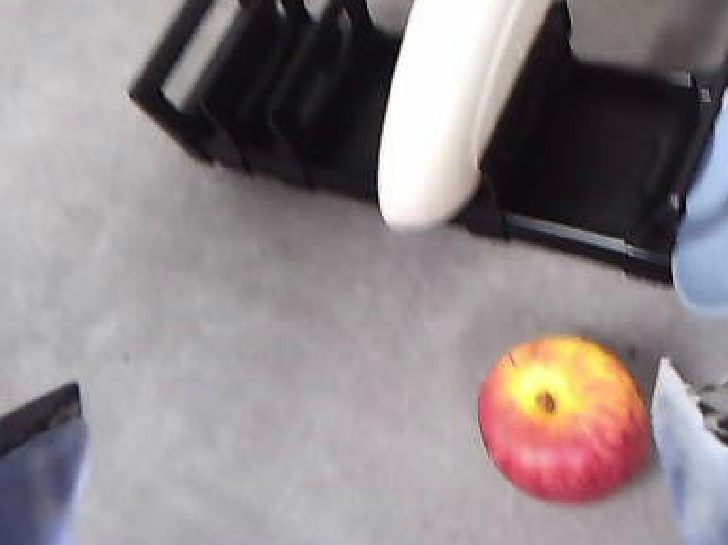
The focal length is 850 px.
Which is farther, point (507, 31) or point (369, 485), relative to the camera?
point (369, 485)

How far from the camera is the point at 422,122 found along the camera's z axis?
1.091 ft

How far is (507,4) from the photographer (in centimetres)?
32.6

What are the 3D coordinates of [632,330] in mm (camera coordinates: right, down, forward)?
(135, 29, 427)

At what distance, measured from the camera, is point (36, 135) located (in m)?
0.657

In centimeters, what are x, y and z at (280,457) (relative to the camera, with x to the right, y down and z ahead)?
(-4.5, 10.0, 46.7)

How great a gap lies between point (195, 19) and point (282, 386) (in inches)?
9.55

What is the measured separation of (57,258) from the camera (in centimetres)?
59.4

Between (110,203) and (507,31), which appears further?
(110,203)

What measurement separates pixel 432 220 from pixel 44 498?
30.5 centimetres

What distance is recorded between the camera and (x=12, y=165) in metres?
0.653

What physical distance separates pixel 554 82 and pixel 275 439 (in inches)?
9.98

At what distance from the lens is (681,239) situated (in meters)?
0.410

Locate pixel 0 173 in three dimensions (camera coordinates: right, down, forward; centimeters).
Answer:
(-27.6, -7.6, 65.4)

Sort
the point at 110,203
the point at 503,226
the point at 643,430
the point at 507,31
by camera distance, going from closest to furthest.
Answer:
the point at 507,31, the point at 643,430, the point at 503,226, the point at 110,203

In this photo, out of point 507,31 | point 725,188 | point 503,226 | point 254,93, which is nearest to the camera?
point 507,31

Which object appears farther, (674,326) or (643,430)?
(674,326)

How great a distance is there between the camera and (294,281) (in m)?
0.513

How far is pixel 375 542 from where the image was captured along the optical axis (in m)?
0.429

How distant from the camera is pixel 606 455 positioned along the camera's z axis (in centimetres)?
35.0

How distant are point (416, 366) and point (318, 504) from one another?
0.288 ft

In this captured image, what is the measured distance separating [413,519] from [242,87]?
0.282 m

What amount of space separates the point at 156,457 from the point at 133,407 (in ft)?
0.122
